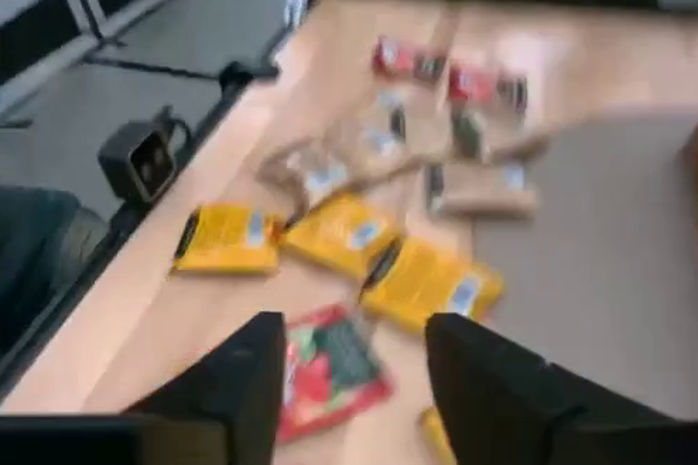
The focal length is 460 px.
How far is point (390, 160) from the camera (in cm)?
35.4
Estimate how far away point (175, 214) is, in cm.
34.3
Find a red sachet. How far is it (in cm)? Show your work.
Position in the image: (331, 371)
Edges: (292, 325), (341, 423)
Apparent span = sqrt((341 - 292)**2 + (423 - 325)**2) = 110 px
Actual span ~ 6.3 cm
Distance from the camera = focal length * actual span / apparent span = 460 * 6.3 / 110 = 26.3 cm
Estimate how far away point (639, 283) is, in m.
0.279
